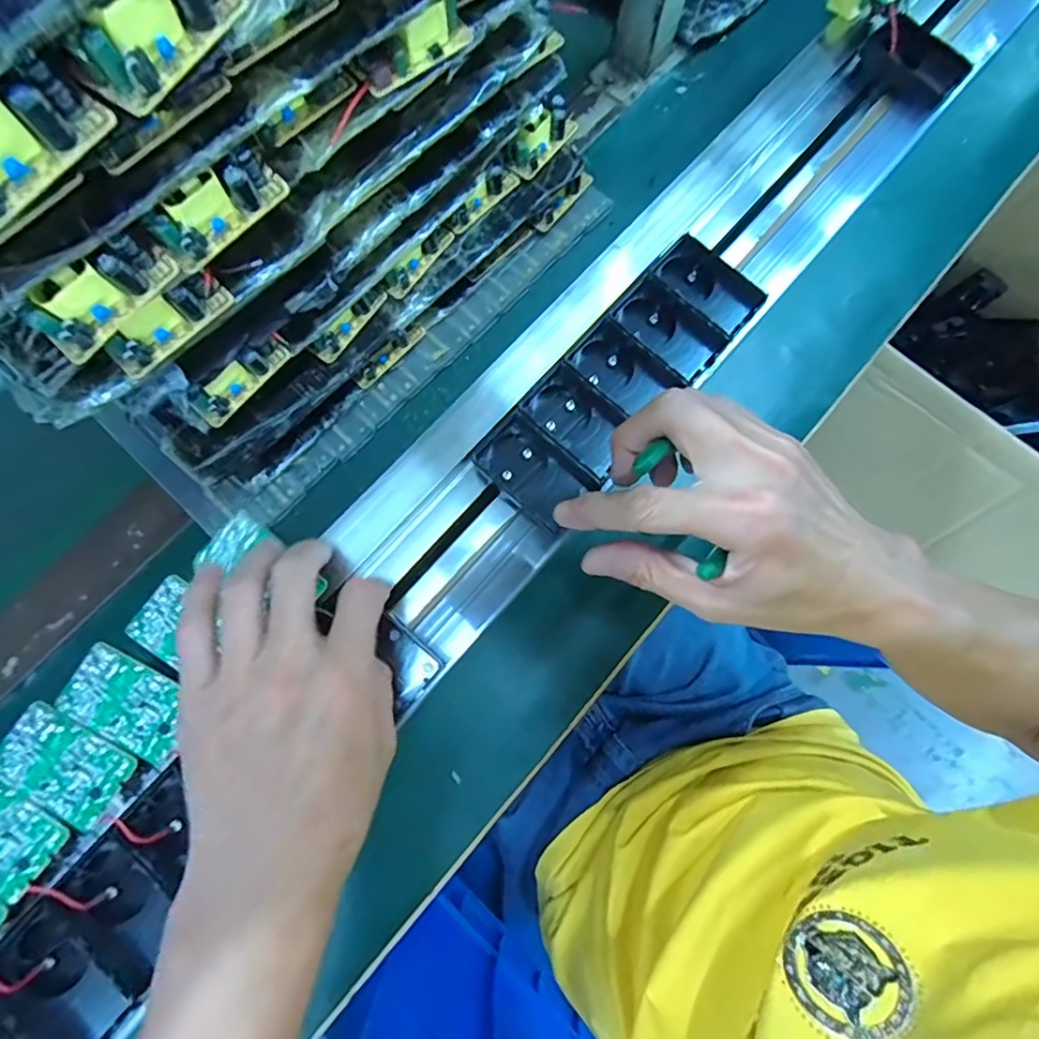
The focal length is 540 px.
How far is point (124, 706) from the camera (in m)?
0.272
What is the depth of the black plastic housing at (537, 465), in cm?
33.5
